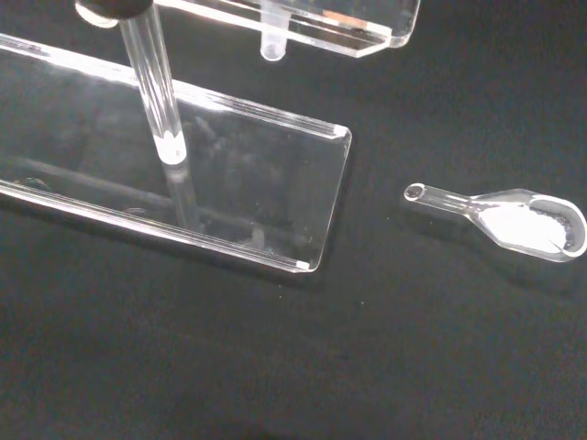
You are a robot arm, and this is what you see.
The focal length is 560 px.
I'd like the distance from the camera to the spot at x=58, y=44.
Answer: roughly 35.5cm
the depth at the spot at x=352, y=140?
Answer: roughly 35.0cm
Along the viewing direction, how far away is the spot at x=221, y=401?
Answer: roughly 28.6cm
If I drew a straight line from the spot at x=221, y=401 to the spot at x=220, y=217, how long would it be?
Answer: roughly 10.1cm
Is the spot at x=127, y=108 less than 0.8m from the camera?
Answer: yes
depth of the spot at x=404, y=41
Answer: roughly 15.1cm
